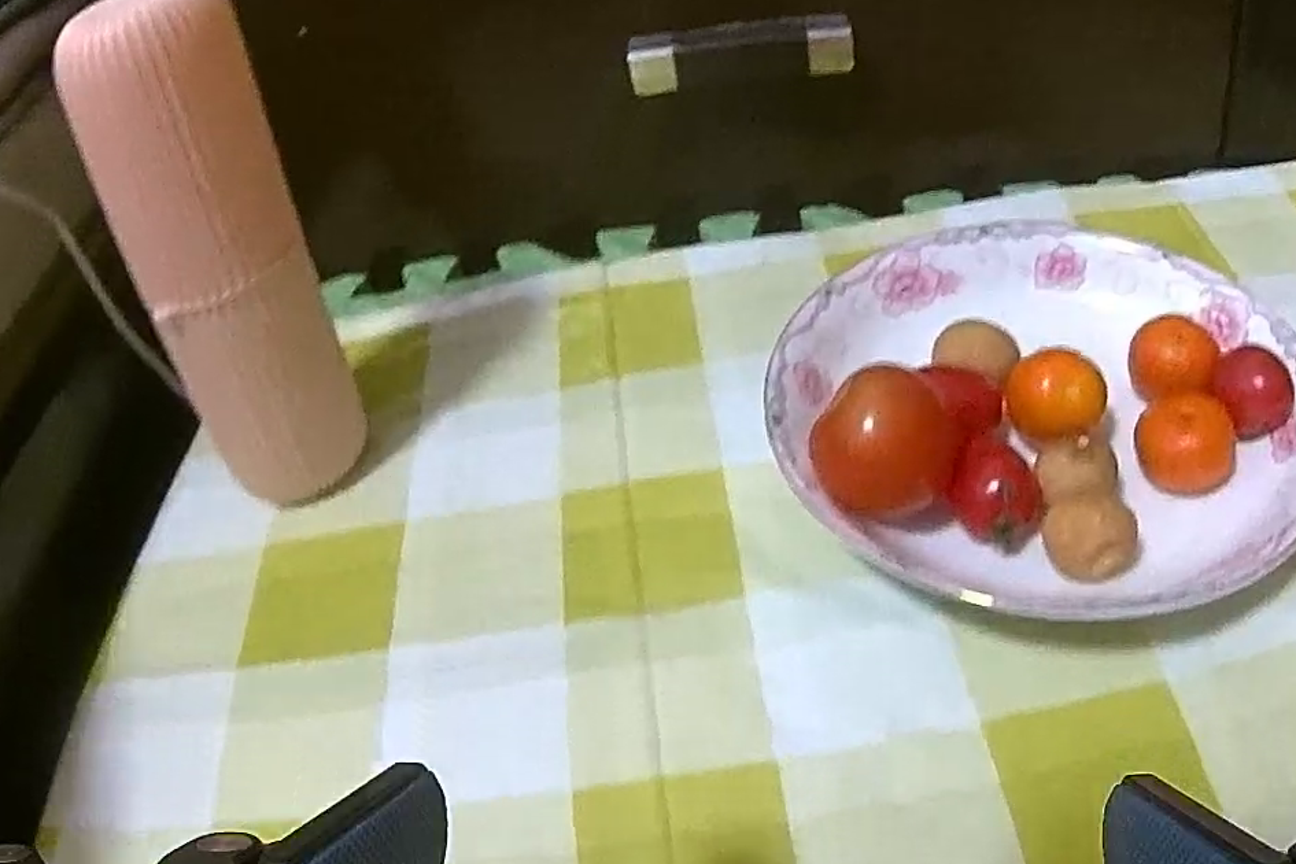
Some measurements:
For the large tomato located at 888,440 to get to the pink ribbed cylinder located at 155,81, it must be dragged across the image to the left.
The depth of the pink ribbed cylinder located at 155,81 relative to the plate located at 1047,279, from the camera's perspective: closer.
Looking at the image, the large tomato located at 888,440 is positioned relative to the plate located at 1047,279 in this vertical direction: down.
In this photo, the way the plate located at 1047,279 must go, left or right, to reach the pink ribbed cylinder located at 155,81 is left.
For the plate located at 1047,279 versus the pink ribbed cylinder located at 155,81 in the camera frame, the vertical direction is down.
